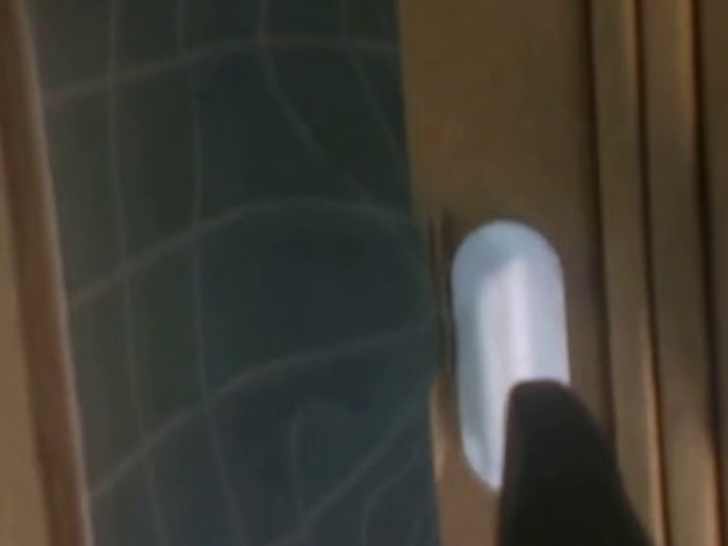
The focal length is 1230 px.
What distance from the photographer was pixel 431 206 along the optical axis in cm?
15.9

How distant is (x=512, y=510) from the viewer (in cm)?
8.0

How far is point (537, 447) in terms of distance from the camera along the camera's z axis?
0.093 meters

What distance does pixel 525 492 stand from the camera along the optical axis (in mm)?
83

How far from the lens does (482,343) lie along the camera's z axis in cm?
15.2

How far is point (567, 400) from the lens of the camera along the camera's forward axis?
0.108 meters
